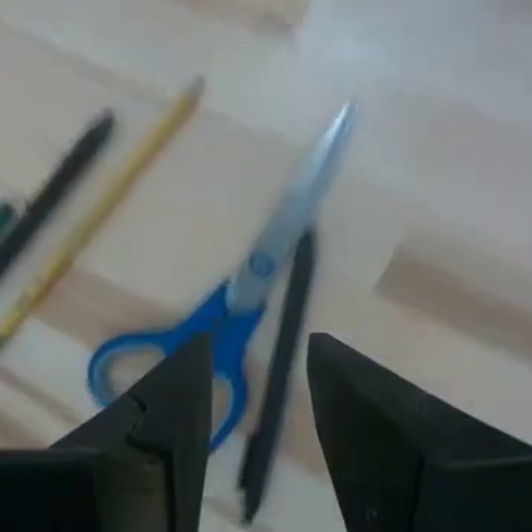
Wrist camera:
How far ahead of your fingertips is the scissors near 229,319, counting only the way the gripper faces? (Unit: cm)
10.6
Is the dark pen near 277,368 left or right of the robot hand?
right
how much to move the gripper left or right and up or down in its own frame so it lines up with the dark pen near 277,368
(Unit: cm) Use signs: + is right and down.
[1.9, 6.7]
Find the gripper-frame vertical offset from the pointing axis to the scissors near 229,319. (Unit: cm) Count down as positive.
4.5
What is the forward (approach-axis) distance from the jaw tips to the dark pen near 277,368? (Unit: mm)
99
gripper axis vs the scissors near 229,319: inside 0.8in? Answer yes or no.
No.
